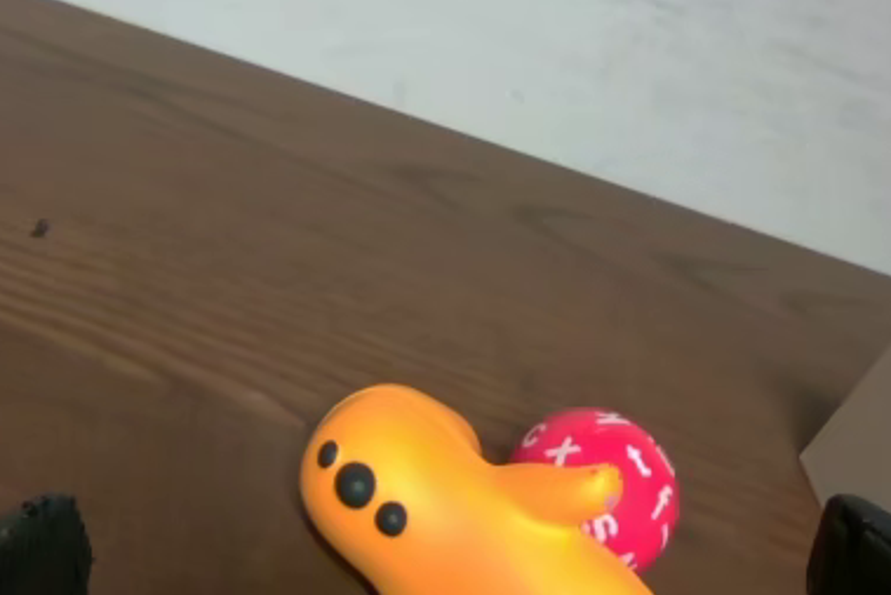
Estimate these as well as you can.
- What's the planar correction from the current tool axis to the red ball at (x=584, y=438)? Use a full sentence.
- The alignment correction needed for the red ball at (x=584, y=438) in gripper coordinates is 54 mm to the right and 104 mm down.
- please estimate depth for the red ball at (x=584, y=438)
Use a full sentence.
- The red ball at (x=584, y=438) sits 276 mm from the camera.
